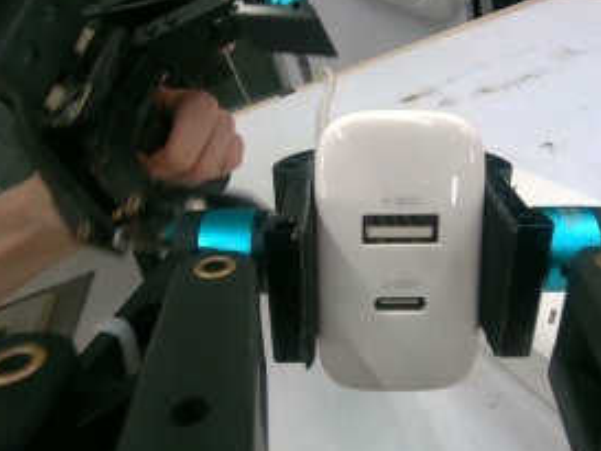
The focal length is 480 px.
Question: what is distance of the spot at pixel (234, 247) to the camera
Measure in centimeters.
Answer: 9.3

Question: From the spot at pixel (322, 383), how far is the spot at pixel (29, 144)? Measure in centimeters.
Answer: 15.8

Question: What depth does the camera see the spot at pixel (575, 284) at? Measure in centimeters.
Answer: 7.1

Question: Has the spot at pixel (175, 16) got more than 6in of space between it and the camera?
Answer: yes

